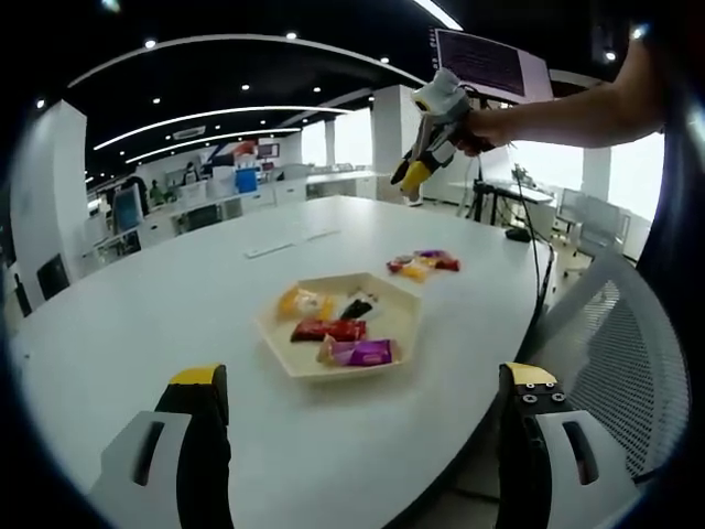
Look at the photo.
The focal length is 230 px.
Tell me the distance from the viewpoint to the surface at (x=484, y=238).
0.64 m
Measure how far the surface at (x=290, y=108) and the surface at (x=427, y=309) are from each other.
6.21 m
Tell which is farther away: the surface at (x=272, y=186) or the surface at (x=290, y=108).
The surface at (x=290, y=108)
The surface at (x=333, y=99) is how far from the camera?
4.66 m
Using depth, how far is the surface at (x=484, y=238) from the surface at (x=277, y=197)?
2.27 m
